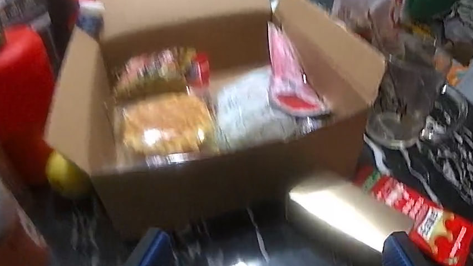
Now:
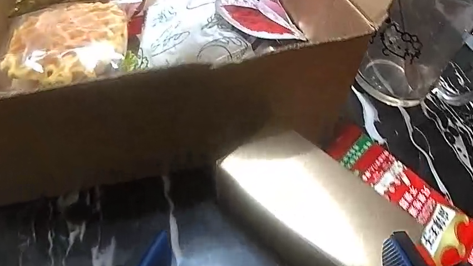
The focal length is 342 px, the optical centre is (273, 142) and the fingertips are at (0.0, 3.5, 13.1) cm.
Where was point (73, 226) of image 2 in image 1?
[190, 246]
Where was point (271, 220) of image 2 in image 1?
[322, 225]
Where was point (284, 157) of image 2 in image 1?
[325, 188]
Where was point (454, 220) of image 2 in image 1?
[443, 217]
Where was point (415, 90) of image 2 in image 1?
[410, 132]
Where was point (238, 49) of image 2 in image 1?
[288, 124]
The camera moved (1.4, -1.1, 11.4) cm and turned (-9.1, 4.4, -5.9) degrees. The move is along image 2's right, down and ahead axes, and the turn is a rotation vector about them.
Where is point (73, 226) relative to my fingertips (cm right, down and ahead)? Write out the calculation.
Match in image 1: (190, 246)
Lens distortion: too large to triangulate
Depth by eye ≈ 16.4 cm
Right of the camera ≈ -11.2 cm
Down from the camera ≈ 4.8 cm
Offset = (right, down, depth) - fingertips = (-11.2, 4.8, 16.4) - (0.0, 3.5, 13.1) = (-11.2, 1.3, 3.3) cm
Would closing now pinch that exact spot? no
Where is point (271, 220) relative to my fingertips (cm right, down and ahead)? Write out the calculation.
Match in image 1: (322, 225)
Lens distortion: too large to triangulate
Depth by eye ≈ 15.3 cm
Right of the camera = (x - centre x) × depth / focal length = (271 - 273) × 15.3 / 342 = -0.1 cm
Down from the camera = (y - centre y) × depth / focal length = (220 - 142) × 15.3 / 342 = 3.5 cm
Offset = (right, down, depth) - fingertips = (-0.1, 3.5, 15.3) - (0.0, 3.5, 13.1) = (-0.1, 0.0, 2.2) cm
Would closing now pinch that exact spot? no
